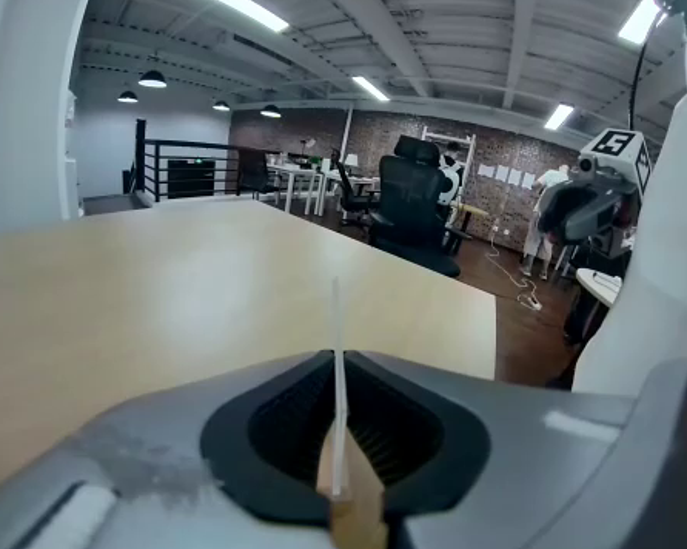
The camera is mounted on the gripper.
depth of point 489,279
I need it in m. Just the number. 2.74
Say the depth of point 248,26. I need it in m. Just the number. 1.78
What's the length of the vector from point 447,34 to point 134,266 in m? Just the number. 3.54
Point 242,25 nearer to the lens than point 492,264? Yes.
Along the viewing direction, how far away is point 447,34 in m? Just the number. 1.77
